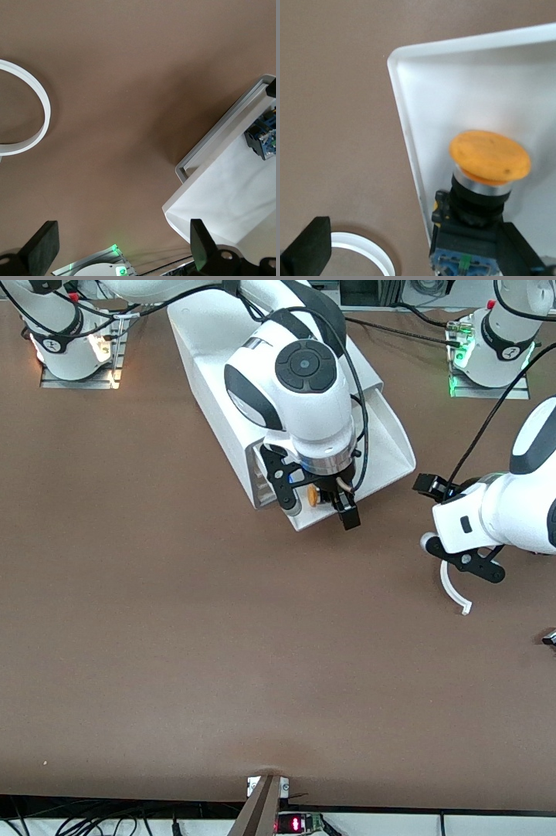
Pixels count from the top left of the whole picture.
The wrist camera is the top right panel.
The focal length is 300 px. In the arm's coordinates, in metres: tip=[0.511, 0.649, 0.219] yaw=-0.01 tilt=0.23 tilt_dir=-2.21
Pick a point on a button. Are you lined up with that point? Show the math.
Button: pixel (488, 159)
Spot straight below the gripper: (421, 213)
Offset right in the picture ≈ 0.037 m
Offset up in the picture ≈ 0.045 m
Picture right, in the arm's axes = (cos(yaw), sin(yaw)) = (cos(-0.01), sin(-0.01)) = (1.000, -0.010)
Picture up, in the arm's axes = (-sin(yaw), cos(yaw)) = (0.010, 1.000)
Move = offset right * picture right + offset up * picture up = 0.037 * (1.000, -0.010) + 0.045 * (0.010, 1.000) = (0.037, 0.045) m
Target = tip + move = (0.511, 0.649) + (0.037, 0.045) = (0.548, 0.694) m
Length of the move = sqrt(0.037^2 + 0.045^2) = 0.058 m
Lined up (within 0.02 m)? 0.058 >= 0.02, so no
